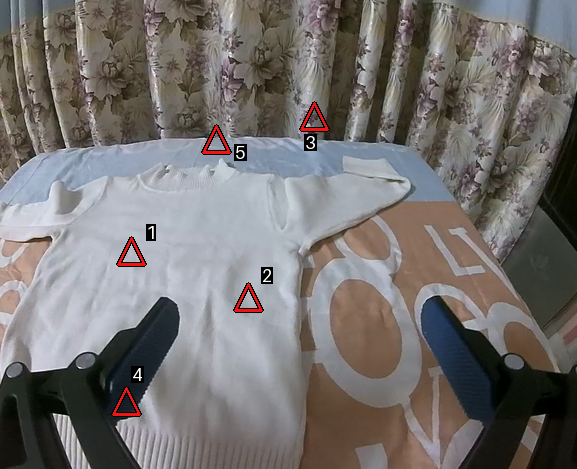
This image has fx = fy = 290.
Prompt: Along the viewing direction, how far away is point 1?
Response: 36.8 cm

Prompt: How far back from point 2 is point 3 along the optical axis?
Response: 40.8 cm

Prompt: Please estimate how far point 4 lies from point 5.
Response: 63.8 cm

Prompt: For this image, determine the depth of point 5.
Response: 63.4 cm

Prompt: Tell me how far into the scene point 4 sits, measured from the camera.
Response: 6.5 cm

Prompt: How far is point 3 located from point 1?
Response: 57.6 cm

